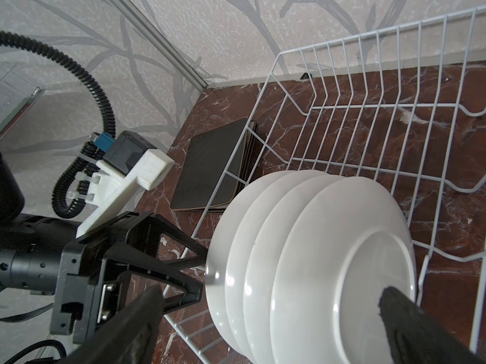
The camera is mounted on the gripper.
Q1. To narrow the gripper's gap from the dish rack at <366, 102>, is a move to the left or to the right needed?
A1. right

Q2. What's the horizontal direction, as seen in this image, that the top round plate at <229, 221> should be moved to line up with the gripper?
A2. right

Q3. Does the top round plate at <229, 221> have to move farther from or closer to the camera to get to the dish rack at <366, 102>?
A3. farther

